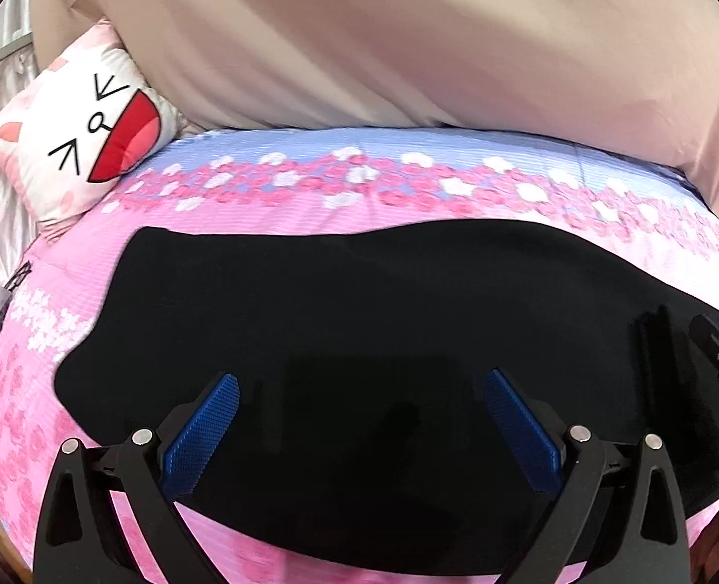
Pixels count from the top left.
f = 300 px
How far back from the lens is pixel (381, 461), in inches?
5.0
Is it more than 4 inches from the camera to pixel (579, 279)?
yep
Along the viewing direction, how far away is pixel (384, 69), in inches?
12.2
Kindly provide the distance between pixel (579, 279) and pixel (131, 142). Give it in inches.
26.5
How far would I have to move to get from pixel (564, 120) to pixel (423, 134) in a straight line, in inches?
8.2
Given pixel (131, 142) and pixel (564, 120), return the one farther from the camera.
pixel (131, 142)
